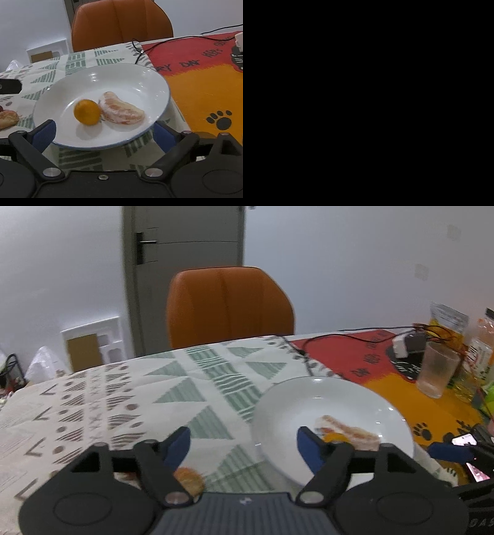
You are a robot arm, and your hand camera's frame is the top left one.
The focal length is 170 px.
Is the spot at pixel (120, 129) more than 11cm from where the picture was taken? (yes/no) yes
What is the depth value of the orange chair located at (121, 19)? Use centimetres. Around 78.0cm.
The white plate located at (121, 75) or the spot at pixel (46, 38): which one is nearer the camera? That's the white plate located at (121, 75).
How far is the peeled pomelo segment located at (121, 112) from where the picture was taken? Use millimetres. About 236mm from the camera.
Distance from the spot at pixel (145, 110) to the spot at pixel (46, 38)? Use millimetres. I get 1697mm.
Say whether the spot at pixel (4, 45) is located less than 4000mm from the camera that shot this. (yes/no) yes
